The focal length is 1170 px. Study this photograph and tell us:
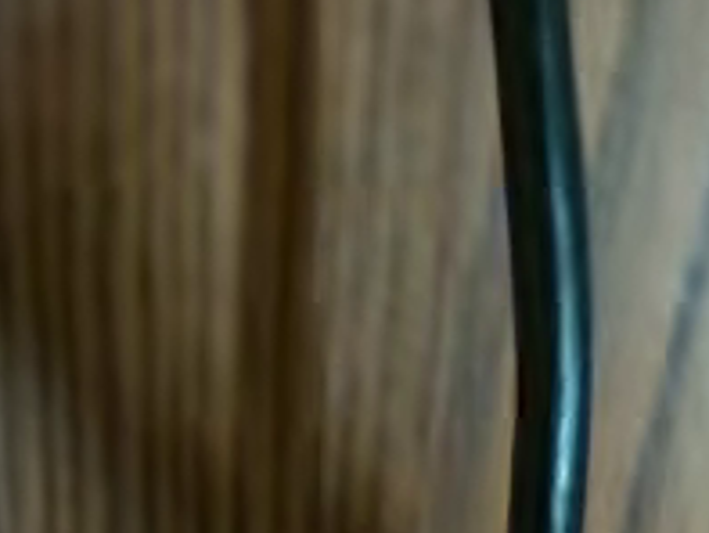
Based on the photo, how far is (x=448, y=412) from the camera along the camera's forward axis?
10.6 cm

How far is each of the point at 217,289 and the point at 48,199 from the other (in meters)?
0.01

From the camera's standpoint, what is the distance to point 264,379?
0.345 feet

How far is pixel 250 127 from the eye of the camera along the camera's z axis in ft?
0.32

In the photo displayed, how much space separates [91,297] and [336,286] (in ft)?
0.07

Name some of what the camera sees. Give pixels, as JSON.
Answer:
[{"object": "cable", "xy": [538, 271]}]

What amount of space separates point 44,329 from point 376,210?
3.0cm

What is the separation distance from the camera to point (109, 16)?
96 mm

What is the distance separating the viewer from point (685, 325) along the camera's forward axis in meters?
0.10

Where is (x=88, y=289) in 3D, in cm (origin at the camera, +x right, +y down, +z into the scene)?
(-2.2, 0.2, 10.3)

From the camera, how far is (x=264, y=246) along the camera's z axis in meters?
0.10

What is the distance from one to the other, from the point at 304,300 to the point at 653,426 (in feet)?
0.11

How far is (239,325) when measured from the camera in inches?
4.07

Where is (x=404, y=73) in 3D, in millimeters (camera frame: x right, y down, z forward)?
(4, -15, 96)

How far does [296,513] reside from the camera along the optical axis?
10.9cm
